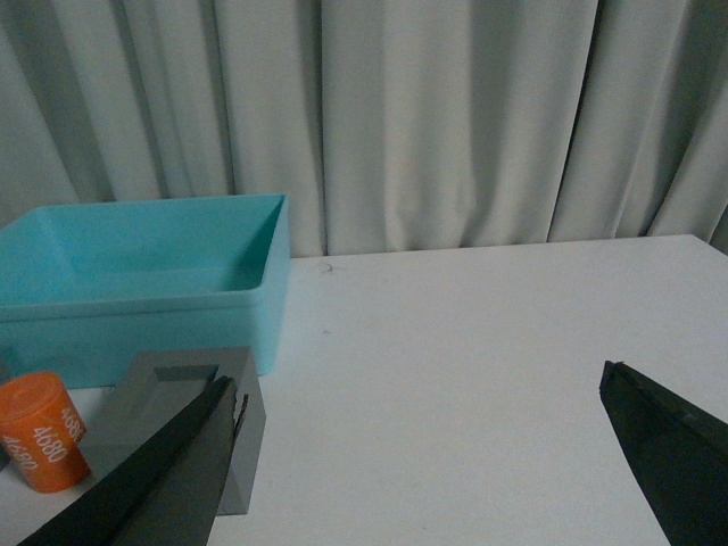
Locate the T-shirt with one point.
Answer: T-shirt not visible
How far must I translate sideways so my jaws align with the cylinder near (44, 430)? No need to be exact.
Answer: 228 millimeters left
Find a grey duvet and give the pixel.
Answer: not in the image
